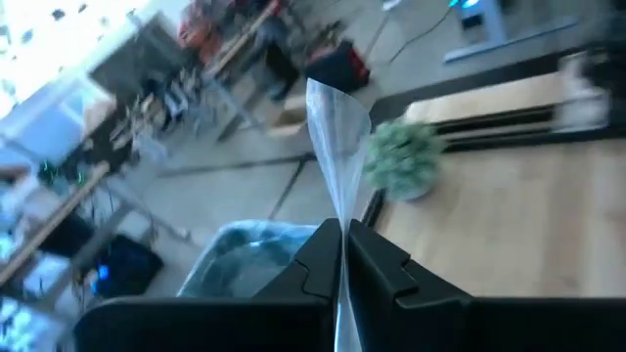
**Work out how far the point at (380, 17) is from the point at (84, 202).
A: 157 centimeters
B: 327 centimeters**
B

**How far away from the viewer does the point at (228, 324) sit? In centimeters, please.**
3 centimeters

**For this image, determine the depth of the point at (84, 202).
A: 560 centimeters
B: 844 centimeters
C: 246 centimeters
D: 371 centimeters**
C

